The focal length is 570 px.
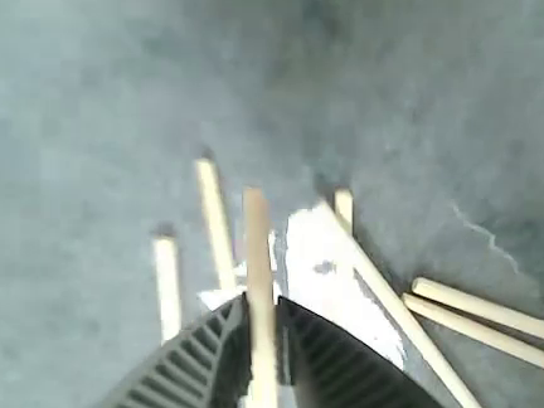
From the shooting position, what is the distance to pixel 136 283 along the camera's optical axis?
0.678 feet

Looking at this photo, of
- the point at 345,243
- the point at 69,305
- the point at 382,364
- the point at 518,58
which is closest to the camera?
the point at 382,364

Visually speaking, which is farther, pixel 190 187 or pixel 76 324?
pixel 76 324

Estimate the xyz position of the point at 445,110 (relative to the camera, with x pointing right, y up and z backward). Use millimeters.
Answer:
(54, 29, -176)

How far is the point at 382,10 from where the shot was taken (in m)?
0.168

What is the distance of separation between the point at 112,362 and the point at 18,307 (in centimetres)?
4.0

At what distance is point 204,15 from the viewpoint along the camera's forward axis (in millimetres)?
173

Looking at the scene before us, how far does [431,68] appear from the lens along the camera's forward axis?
172mm

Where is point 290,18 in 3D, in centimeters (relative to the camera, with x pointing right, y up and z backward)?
(0.6, 5.5, -17.1)

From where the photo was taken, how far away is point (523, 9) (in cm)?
16.4

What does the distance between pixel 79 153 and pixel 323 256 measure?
0.088 meters

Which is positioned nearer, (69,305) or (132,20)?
(132,20)

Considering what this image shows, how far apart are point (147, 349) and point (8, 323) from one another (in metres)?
0.053

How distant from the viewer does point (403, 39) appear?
17.0cm

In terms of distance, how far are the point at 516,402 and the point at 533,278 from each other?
5.1 centimetres

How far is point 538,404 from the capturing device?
0.681ft

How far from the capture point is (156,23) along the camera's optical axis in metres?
0.175

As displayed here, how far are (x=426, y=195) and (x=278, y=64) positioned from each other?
2.52 inches

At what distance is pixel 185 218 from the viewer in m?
0.196

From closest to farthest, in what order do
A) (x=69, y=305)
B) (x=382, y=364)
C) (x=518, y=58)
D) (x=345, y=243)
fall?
(x=382, y=364), (x=518, y=58), (x=345, y=243), (x=69, y=305)

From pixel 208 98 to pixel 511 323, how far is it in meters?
0.129

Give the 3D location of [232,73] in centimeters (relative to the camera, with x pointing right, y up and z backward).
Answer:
(-1.2, 4.0, -17.8)

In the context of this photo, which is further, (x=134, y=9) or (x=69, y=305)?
(x=69, y=305)
